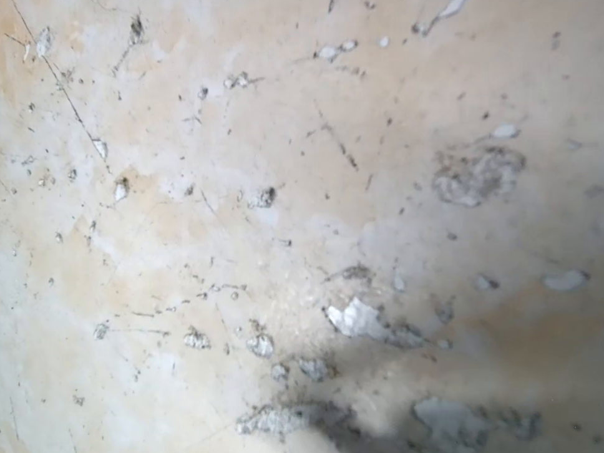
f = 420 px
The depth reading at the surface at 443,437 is 0.10 m.
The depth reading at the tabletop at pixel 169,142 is 0.12 m.
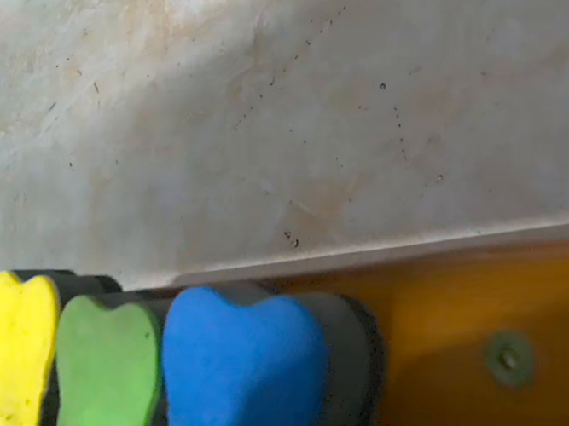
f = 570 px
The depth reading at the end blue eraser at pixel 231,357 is 0.10 m.
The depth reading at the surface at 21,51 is 0.52 m.
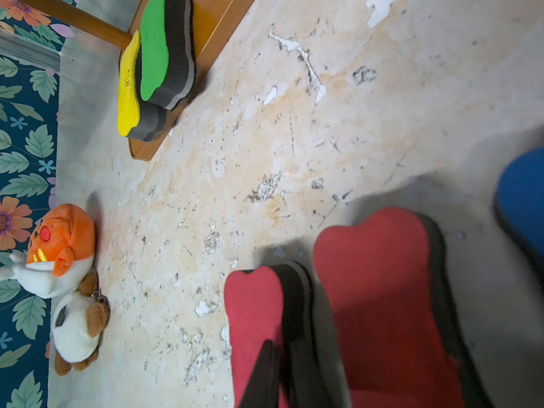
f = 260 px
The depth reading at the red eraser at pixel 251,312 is 0.10 m.
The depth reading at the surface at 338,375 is 0.10 m.
